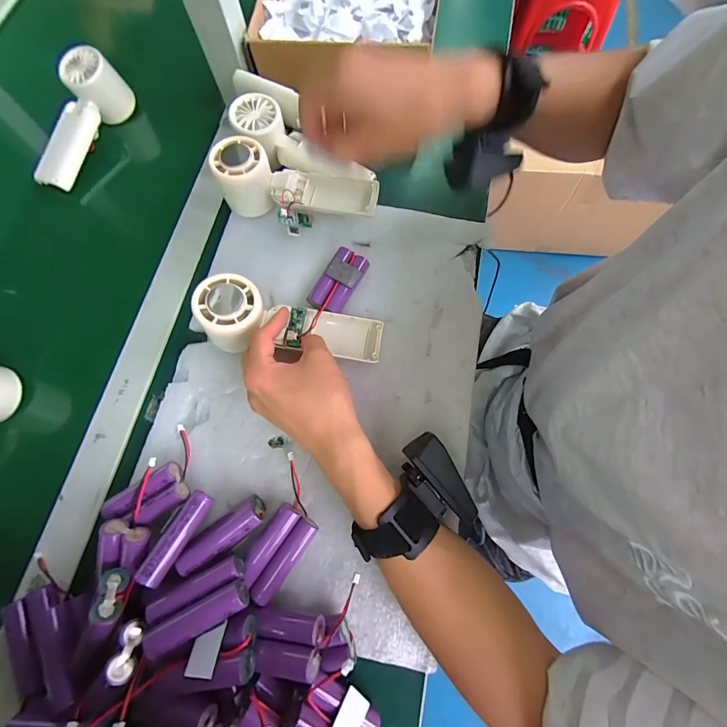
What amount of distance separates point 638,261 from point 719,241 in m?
0.068

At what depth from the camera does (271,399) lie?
0.255 meters

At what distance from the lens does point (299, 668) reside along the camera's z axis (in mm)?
226

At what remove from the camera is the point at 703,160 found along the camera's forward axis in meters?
0.222

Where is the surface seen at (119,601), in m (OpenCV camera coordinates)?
(-0.167, 0.163, 0.238)

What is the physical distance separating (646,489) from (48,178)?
0.628 meters

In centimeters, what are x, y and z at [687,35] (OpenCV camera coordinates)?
(24.1, -24.4, 25.9)

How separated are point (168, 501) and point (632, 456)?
0.324 m

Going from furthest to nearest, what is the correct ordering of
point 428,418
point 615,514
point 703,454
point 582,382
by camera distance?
1. point 428,418
2. point 582,382
3. point 615,514
4. point 703,454

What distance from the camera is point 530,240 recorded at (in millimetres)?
1118

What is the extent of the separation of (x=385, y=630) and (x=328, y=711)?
60 mm

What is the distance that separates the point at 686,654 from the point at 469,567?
11.3 centimetres

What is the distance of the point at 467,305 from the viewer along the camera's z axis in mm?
343

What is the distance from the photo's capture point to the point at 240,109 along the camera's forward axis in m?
0.364

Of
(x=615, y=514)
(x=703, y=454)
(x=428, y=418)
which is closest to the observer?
(x=703, y=454)

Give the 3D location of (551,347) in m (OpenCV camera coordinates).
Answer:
(0.182, -0.015, 0.338)

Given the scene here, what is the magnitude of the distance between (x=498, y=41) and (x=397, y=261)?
490 millimetres

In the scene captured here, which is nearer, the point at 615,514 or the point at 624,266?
the point at 615,514

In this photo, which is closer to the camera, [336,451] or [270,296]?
[336,451]

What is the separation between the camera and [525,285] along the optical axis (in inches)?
44.17

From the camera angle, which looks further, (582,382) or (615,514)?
(582,382)

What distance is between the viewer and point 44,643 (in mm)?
261

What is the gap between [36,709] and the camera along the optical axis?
249mm
